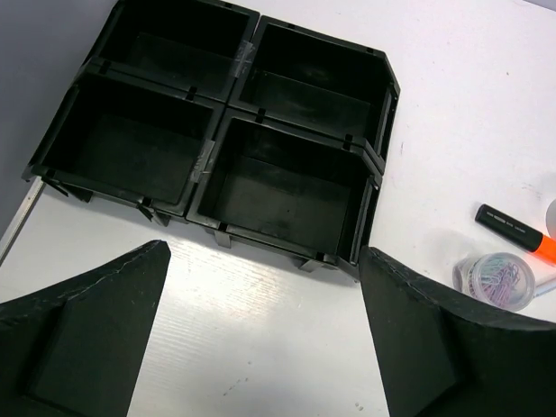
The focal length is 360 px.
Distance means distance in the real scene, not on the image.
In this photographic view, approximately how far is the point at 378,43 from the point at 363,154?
22.8cm

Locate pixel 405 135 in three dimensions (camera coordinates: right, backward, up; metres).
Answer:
(0.160, -0.446, 0.092)

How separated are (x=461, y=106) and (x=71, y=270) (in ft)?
1.671

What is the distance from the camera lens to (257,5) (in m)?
0.483

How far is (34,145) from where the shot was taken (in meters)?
0.401

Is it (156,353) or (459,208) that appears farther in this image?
(459,208)

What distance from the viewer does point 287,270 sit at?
0.382 meters

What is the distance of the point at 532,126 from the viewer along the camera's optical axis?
1.542 feet

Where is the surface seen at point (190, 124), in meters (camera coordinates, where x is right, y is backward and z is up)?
(-0.094, -0.382, 0.090)

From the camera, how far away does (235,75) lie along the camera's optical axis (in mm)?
355

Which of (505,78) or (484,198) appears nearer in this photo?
(484,198)

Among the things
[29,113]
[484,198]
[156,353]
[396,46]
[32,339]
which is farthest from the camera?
[396,46]

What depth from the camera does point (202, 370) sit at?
345 mm

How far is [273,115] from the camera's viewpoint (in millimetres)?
345

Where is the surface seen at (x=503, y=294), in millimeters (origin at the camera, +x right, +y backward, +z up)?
(230, -358, -87)

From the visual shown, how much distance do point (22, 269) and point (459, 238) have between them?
0.477 meters

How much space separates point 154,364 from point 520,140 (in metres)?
0.515

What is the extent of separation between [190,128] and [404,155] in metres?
0.257

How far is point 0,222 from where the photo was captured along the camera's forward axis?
1.231 ft

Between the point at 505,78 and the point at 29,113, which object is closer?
the point at 29,113

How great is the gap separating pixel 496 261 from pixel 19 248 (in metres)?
0.494

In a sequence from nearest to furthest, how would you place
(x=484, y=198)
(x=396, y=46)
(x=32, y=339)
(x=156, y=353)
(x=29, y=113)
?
(x=32, y=339) < (x=156, y=353) < (x=29, y=113) < (x=484, y=198) < (x=396, y=46)

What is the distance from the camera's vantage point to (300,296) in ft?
1.230
